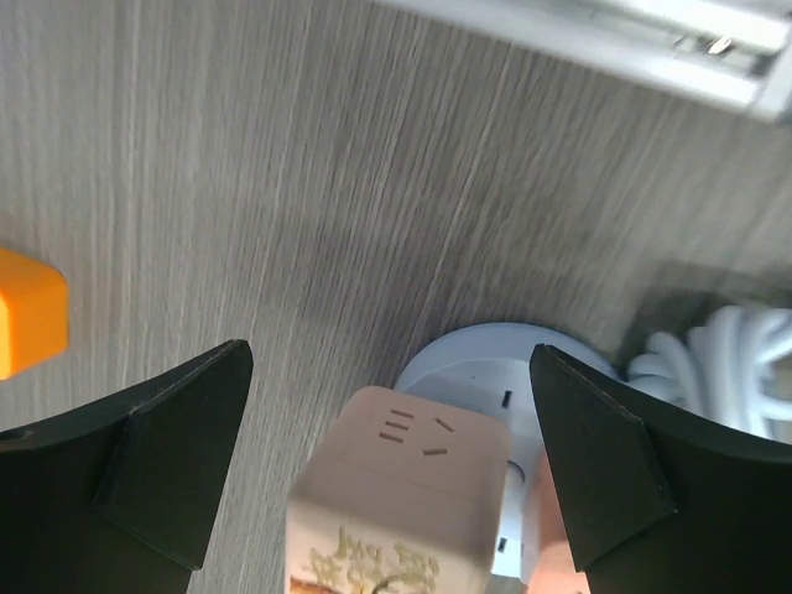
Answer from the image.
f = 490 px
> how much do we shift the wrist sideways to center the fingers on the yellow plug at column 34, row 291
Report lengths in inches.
6.5 inches to the left, approximately.
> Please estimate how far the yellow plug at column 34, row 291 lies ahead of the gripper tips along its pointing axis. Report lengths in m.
Roughly 0.060 metres.
